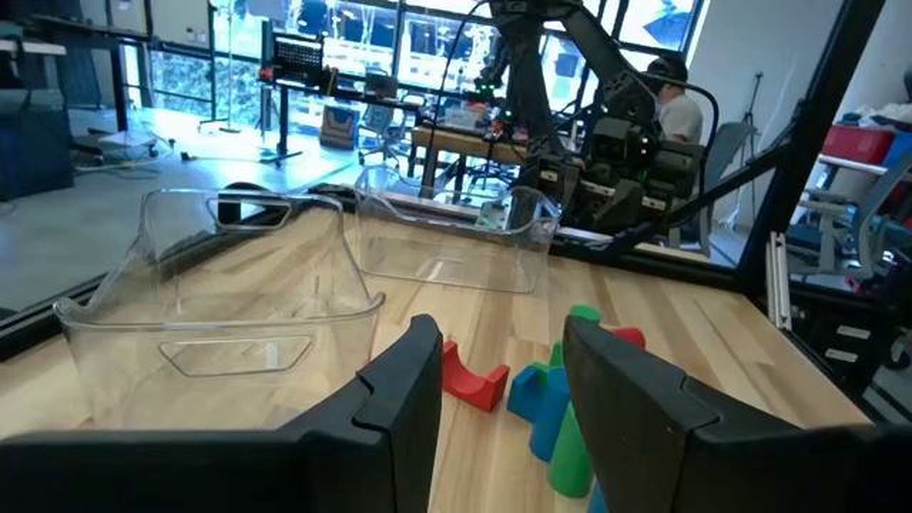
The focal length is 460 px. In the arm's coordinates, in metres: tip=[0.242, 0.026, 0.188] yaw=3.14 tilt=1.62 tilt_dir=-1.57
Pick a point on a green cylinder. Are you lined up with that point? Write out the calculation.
Green cylinder: pixel (572, 465)
Spot straight below the gripper: below the image
Error right in the image ≈ 0.086 m
Error up in the image ≈ 0.142 m
Image right, in the arm's axes = (cos(yaw), sin(yaw)) = (cos(3.14), sin(3.14)) = (-1.000, 0.002)
Image up, in the arm's axes = (-sin(yaw), cos(yaw)) = (-0.002, -1.000)
Move = error right · image right + error up · image up = 0.086 · (-1.000, 0.002) + 0.142 · (-0.002, -1.000) = (-0.086, -0.142) m
New position = tip + move = (0.242, 0.026) + (-0.086, -0.142) = (0.156, -0.116) m
Length of the move = √((-0.086)² + (-0.142)²) = 0.166 m
Lined up (within 0.02 m)? 0.166 ≥ 0.02, so no
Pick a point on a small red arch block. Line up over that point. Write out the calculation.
Small red arch block: pixel (476, 389)
Spot straight below the gripper: below the image
Error right in the image ≈ 0.029 m
Error up in the image ≈ 0.224 m
Image right, in the arm's axes = (cos(yaw), sin(yaw)) = (cos(3.14), sin(3.14)) = (-1.000, 0.002)
Image up, in the arm's axes = (-sin(yaw), cos(yaw)) = (-0.002, -1.000)
Move = error right · image right + error up · image up = 0.029 · (-1.000, 0.002) + 0.224 · (-0.002, -1.000) = (-0.029, -0.224) m
New position = tip + move = (0.242, 0.026) + (-0.029, -0.224) = (0.213, -0.198) m
Length of the move = √((-0.029)² + (-0.224)²) = 0.226 m
Lined up before the move (within 0.02 m)? 0.226 ≥ 0.02, so no
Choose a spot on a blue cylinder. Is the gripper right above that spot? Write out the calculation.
Blue cylinder: pixel (546, 426)
Spot straight below the gripper: below the image
Error right in the image ≈ 0.076 m
Error up in the image ≈ 0.178 m
Image right, in the arm's axes = (cos(yaw), sin(yaw)) = (cos(3.14), sin(3.14)) = (-1.000, 0.002)
Image up, in the arm's axes = (-sin(yaw), cos(yaw)) = (-0.002, -1.000)
Move = error right · image right + error up · image up = 0.076 · (-1.000, 0.002) + 0.178 · (-0.002, -1.000) = (-0.076, -0.178) m
New position = tip + move = (0.242, 0.026) + (-0.076, -0.178) = (0.166, -0.152) m
Length of the move = √((-0.076)² + (-0.178)²) = 0.194 m
Lined up (within 0.02 m)? 0.194 ≥ 0.02, so no
